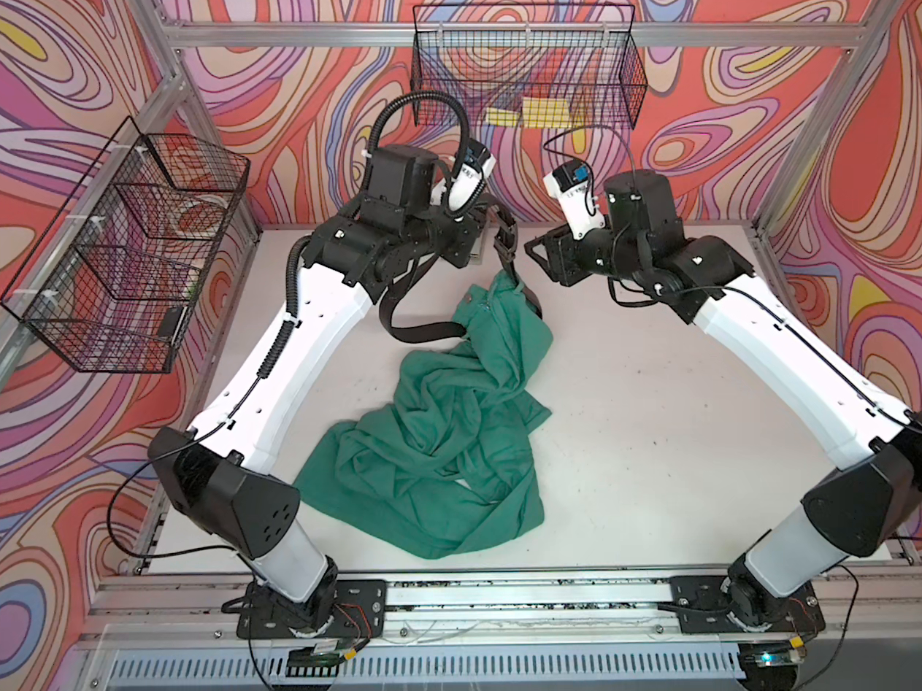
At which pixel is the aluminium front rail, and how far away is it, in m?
(879, 603), 0.766 m
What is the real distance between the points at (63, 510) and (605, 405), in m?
0.809
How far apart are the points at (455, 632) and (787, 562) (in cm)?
44.1
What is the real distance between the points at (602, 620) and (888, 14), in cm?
104.0
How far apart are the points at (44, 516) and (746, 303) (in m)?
0.873
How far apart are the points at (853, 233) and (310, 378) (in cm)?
97.9
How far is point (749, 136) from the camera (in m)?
1.102
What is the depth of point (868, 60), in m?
0.935
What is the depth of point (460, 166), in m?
0.611
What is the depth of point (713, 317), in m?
0.514
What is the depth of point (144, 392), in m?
0.883
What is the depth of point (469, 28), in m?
0.906
